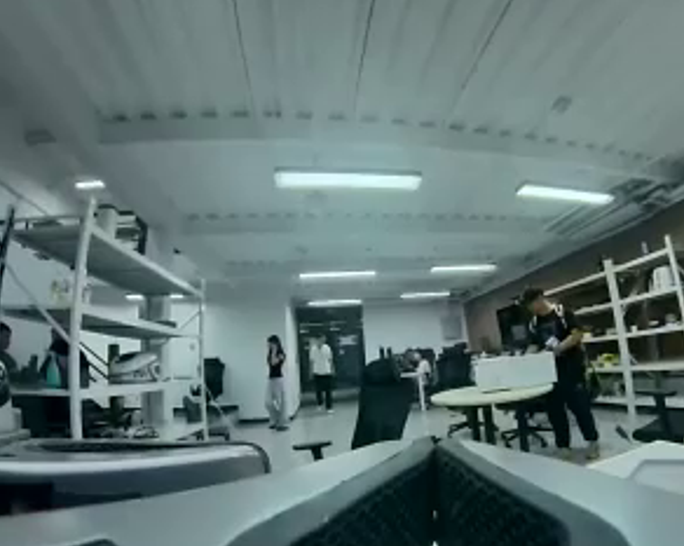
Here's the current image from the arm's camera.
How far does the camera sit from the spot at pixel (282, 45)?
1.944 metres.

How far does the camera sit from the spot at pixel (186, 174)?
3.393 metres.

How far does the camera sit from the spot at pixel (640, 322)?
3.276 metres.

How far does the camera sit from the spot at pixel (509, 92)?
2.198 metres.

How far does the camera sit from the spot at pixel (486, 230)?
4.530 metres.

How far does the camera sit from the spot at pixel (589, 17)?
1.452 metres.

